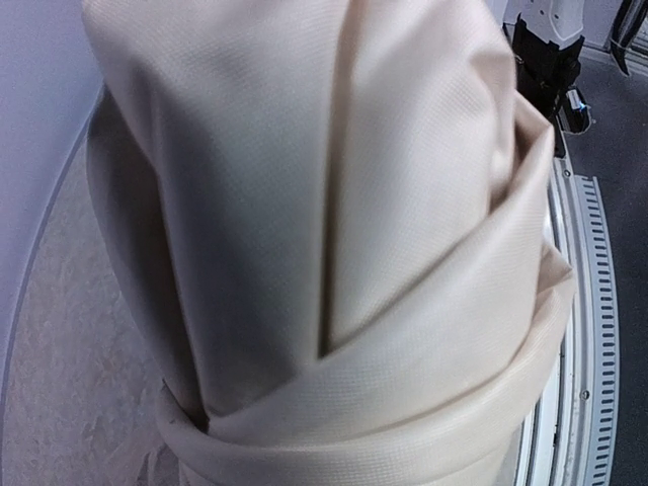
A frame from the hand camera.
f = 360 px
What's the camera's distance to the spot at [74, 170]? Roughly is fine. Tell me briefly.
51 centimeters or so.
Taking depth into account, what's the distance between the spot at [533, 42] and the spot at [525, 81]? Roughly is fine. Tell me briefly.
I get 7 centimeters.
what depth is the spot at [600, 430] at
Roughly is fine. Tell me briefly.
28 centimeters from the camera.
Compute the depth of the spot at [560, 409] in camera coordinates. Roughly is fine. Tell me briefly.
It's 30 centimeters away.
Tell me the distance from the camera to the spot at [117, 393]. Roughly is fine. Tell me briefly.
Somewhere near 36 centimeters.
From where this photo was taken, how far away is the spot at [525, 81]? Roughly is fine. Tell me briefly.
That's 39 centimeters.
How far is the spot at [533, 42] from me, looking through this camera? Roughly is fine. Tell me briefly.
Around 33 centimeters.
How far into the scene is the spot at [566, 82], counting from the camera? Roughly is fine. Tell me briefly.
The depth is 34 centimeters.
